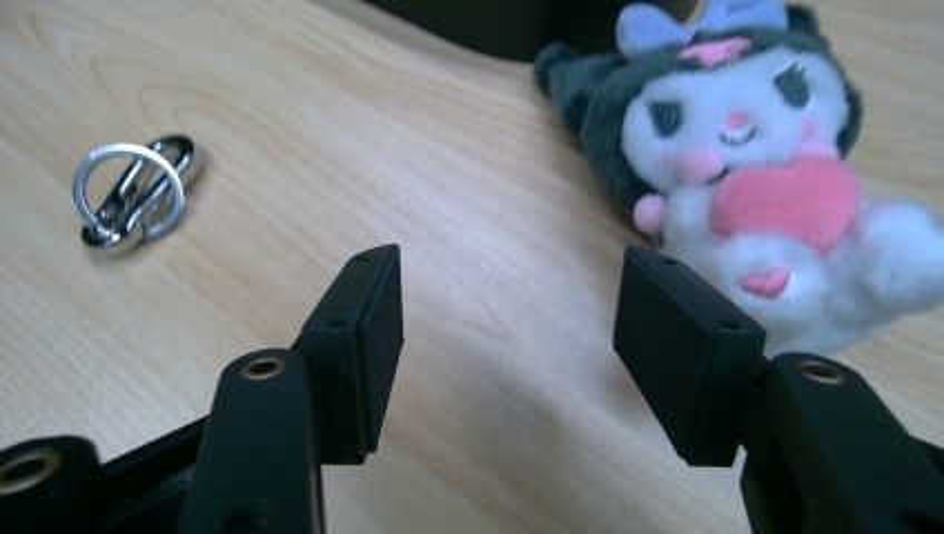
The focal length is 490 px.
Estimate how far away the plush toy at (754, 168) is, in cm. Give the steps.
True size ≈ 6.4 cm
Edge pixels: (646, 232), (861, 105)
Size in pixels = √((861 − 646)² + (232 − 105)²) = 250 px
Depth = focal length × true size / size in pixels = 490 × 6.4 / 250 = 12.5 cm
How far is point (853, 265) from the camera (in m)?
0.099
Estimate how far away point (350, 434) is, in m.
0.075
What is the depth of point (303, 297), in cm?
14.5
